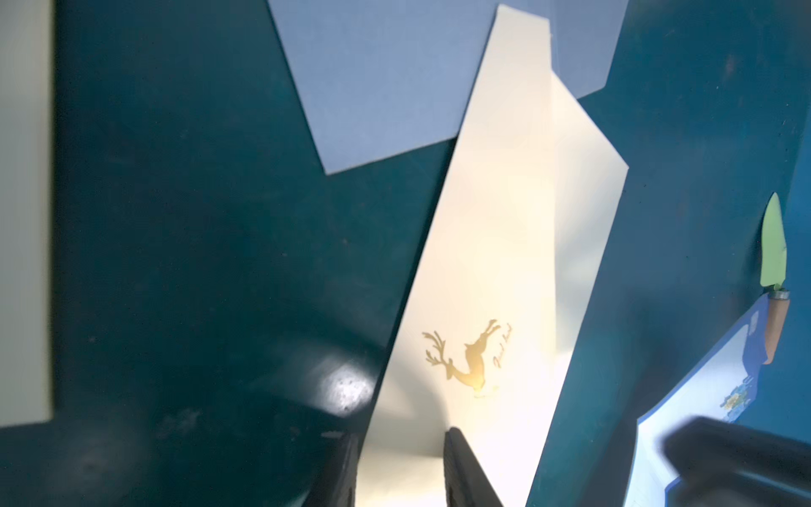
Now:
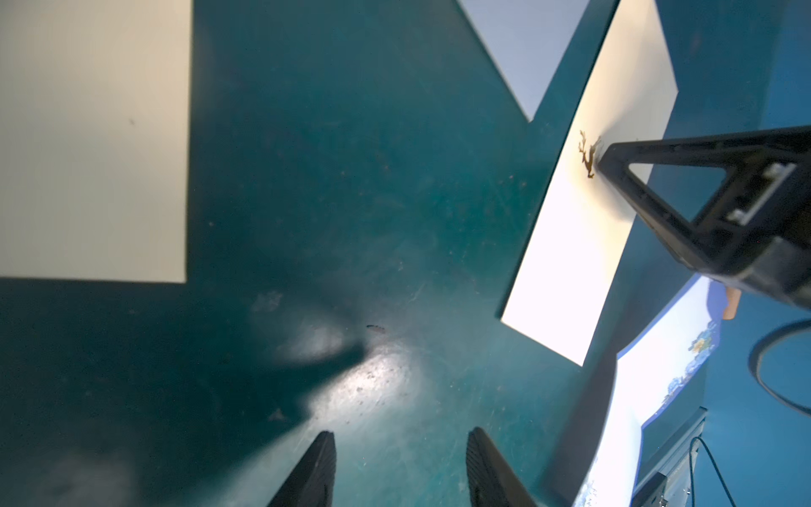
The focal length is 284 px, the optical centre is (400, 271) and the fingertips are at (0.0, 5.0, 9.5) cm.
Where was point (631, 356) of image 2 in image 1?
[653, 420]
